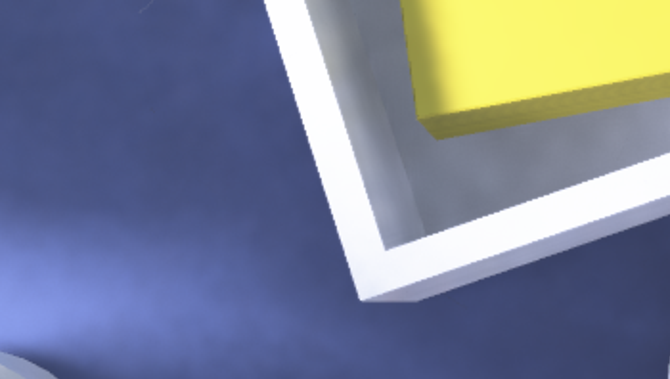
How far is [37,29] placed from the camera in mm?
624

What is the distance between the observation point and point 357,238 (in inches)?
18.49

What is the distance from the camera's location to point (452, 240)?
1.522ft

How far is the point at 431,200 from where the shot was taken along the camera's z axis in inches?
23.00

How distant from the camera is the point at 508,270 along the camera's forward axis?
1.901 ft

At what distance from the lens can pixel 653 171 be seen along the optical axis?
453mm

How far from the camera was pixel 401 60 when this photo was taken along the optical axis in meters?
0.59

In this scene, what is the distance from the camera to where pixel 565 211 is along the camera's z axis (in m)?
0.46
